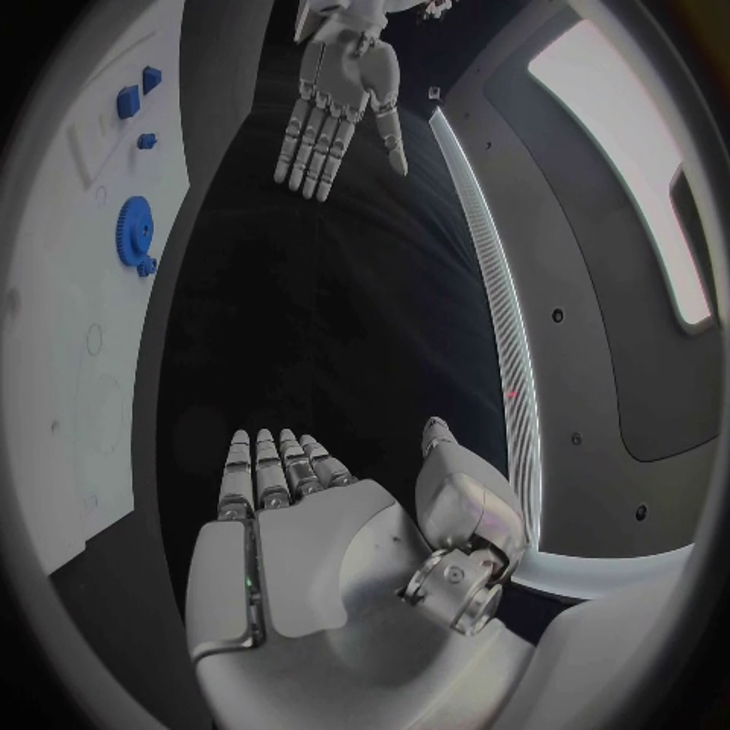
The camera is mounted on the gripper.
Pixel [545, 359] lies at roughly 93.8 cm from the camera.
